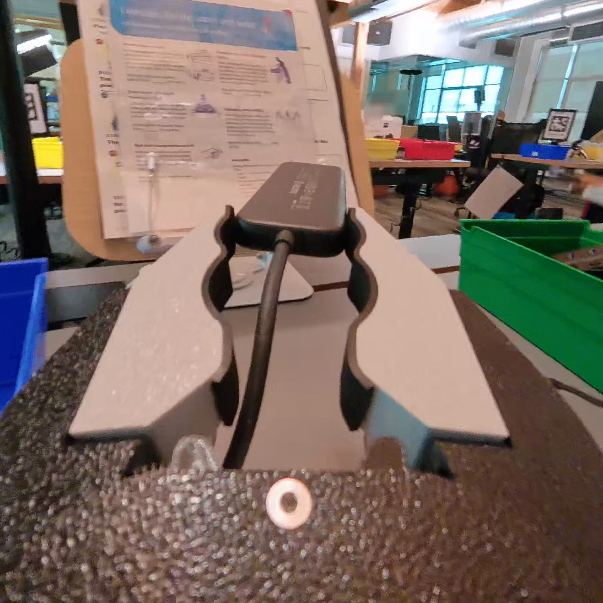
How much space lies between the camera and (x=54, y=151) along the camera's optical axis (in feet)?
4.63

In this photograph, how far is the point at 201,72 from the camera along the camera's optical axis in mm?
374

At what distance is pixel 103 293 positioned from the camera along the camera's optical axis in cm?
46.8

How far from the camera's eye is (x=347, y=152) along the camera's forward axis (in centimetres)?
44.4

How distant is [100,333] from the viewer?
0.08 m

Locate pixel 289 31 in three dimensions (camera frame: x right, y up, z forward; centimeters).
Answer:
(-1.5, 33.9, 41.5)

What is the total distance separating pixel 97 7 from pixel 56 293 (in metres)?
0.33

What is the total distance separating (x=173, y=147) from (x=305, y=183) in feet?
0.88

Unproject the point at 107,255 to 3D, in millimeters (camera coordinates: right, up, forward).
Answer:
(-185, 48, 342)

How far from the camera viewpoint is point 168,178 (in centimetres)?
35.9

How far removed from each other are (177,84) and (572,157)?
3.98 m

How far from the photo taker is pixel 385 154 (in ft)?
6.57

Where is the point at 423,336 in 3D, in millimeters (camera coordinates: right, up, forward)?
(27, -7, 83)

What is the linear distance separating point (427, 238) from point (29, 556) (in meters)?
0.81

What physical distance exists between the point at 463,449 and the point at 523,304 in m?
0.42

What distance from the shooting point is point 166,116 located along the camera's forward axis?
0.36 metres

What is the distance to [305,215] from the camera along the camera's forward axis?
0.13 metres

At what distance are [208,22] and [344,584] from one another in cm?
49.6
